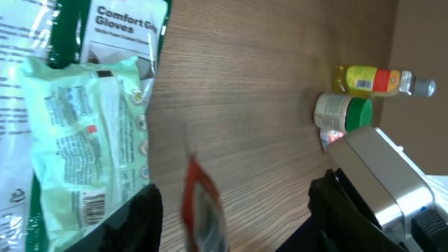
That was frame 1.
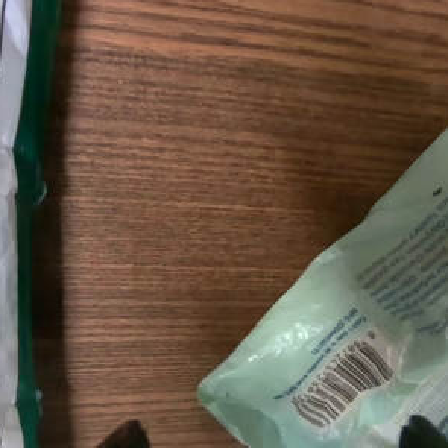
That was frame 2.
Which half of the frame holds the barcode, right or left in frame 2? Right.
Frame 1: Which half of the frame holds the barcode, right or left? Left.
